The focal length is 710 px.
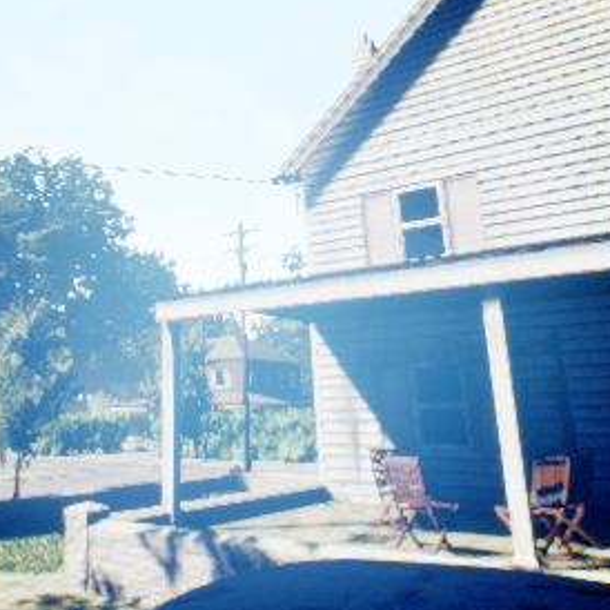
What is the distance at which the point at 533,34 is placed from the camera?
13952mm

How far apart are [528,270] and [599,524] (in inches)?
212

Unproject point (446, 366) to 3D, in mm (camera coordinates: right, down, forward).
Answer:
(2568, 1042, 14554)

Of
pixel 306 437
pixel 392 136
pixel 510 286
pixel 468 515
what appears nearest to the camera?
pixel 510 286

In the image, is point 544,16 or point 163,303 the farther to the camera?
point 544,16

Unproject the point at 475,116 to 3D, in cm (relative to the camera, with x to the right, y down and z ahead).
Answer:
(328, -380, 1437)

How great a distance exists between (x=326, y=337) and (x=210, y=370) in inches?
2092

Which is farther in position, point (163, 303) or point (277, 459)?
point (277, 459)

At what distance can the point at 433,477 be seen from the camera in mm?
14240

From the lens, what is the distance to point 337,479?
49.8 ft

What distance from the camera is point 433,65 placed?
48.9 ft

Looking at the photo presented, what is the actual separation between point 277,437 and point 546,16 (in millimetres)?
38679

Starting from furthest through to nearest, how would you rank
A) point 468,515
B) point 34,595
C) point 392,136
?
point 392,136 > point 468,515 > point 34,595

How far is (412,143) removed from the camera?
49.1 feet

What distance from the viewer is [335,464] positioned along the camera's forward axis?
1521 centimetres

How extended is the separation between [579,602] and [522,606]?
0.20 meters

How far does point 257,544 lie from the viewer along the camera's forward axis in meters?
8.32

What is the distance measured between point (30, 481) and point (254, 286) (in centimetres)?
2962

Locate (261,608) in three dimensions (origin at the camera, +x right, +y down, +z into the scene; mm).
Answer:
(-151, 877, 2273)

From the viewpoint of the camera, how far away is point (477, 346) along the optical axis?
46.0 ft

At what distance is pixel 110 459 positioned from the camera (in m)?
52.4

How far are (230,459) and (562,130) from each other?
42.9 meters

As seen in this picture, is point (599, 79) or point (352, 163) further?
point (352, 163)
